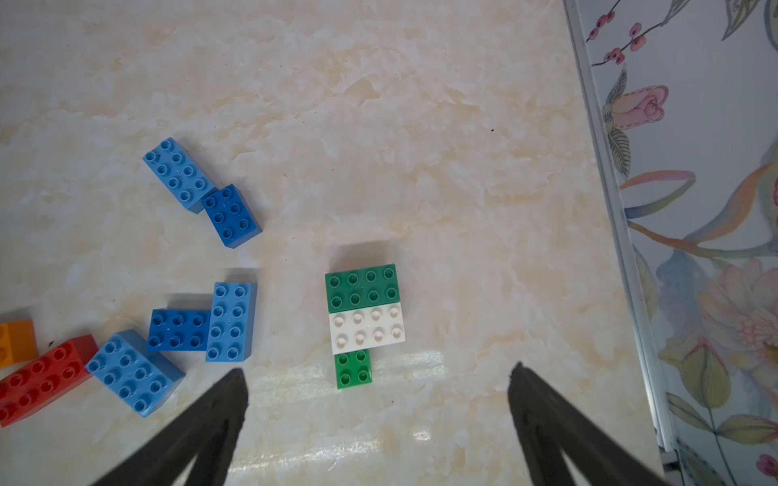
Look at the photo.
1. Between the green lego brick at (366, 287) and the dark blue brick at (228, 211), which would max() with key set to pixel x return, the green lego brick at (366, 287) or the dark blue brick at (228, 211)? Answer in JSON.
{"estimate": "the green lego brick"}
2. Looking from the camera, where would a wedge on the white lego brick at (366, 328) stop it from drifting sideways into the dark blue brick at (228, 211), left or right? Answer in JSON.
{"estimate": "left"}
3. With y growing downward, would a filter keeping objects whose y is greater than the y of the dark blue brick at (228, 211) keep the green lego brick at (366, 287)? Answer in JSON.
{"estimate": "yes"}
